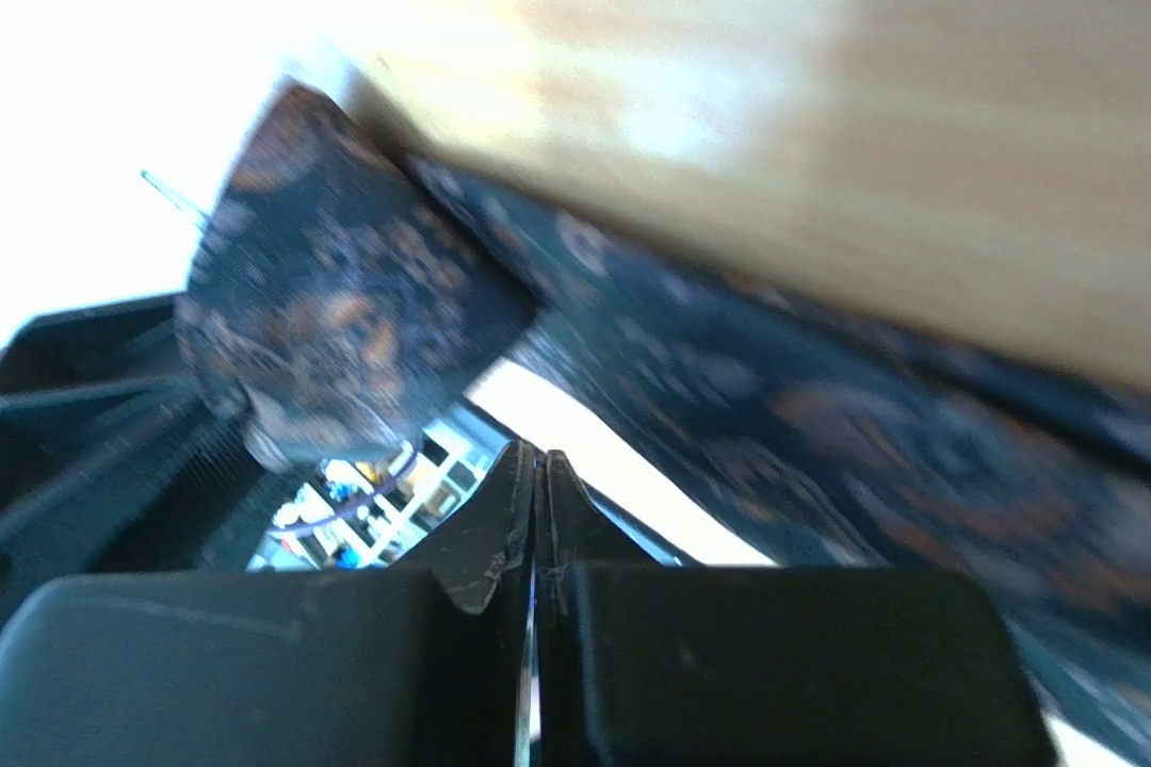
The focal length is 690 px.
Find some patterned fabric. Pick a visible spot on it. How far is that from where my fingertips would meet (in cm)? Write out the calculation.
Where the fingertips would meet: at (533, 460), depth: about 14.9 cm
Patterned fabric: at (349, 312), depth: about 10.1 cm
Forward = object depth - fingertip depth = 10.1 - 14.9 = -4.8 cm
Right of the fingertips: about -2.7 cm
Down from the fingertips: about -2.7 cm
Distance = sqrt(forward^2 + right^2 + down^2) = sqrt((-4.8)^2 + (-2.7)^2 + (-2.7)^2) = 6.1 cm
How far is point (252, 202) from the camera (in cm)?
9.8
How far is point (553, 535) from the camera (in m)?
0.093
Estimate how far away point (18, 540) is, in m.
0.115
